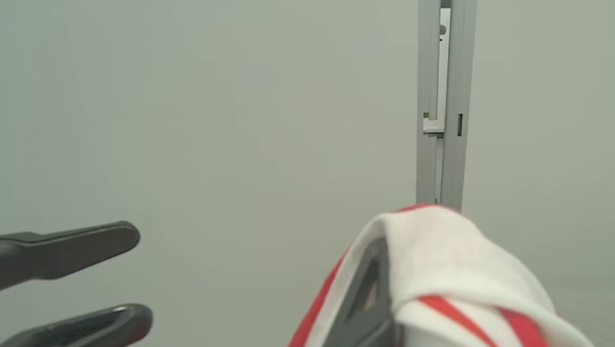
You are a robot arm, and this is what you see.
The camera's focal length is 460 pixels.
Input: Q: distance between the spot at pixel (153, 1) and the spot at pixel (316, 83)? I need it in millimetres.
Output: 242 mm
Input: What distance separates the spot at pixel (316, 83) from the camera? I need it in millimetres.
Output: Its depth is about 698 mm.
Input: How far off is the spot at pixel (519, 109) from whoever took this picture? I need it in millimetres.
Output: About 690 mm from the camera.
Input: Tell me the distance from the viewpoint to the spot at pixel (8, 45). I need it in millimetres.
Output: Its depth is about 703 mm.
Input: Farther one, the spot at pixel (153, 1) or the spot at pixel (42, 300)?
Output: The spot at pixel (42, 300).
